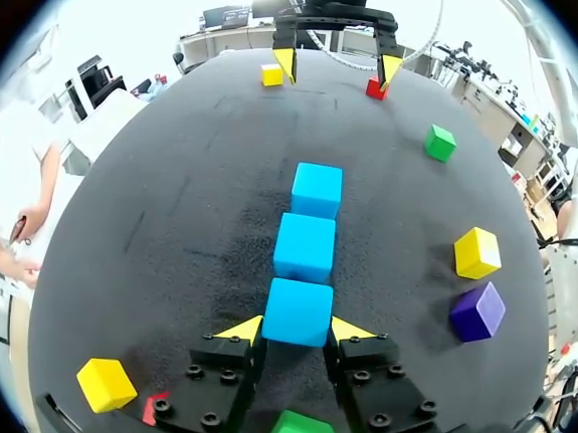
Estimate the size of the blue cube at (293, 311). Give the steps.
True span ≈ 2.9 cm
Edges: (266, 307), (330, 318)
Apparent span = √((330 - 266)² + (318 - 307)²) = 65 px
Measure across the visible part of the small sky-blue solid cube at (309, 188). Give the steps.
True span ≈ 3.0 cm
Edges: (292, 186), (341, 194)
Apparent span = √((341 - 292)² + (194 - 186)²) = 50 px
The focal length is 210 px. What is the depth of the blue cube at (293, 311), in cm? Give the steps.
Distance = focal length × true span / apparent span = 210 × 2.9 / 65 = 9.4 cm
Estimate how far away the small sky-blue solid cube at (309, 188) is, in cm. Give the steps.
Distance = focal length × true span / apparent span = 210 × 3.0 / 50 = 12.6 cm
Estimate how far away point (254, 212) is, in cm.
15.6
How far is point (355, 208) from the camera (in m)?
0.160
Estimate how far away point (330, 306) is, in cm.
9.1
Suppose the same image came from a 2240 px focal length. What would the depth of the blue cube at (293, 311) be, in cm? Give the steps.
Distance = focal length × true span / apparent span = 2240 × 2.9 / 65 = 99.9 cm
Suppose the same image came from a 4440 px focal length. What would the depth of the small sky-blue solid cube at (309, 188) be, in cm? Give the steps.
Distance = focal length × true span / apparent span = 4440 × 3.0 / 50 = 266.4 cm
